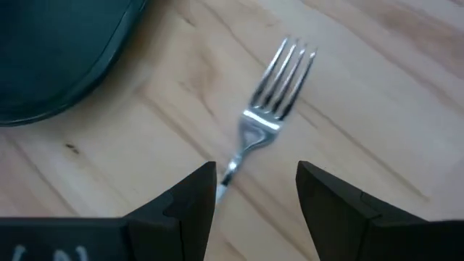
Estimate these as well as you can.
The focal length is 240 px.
- Would the tool's pointing direction hit within 2 cm of the fork at x=279, y=80?
(1) Yes
(2) No
- (2)
- The fork at x=279, y=80 — how far ahead of the fingertips along the approach axis?
(1) 7.3 cm
(2) 27.0 cm
(3) 3.8 cm
(4) 14.0 cm
- (1)
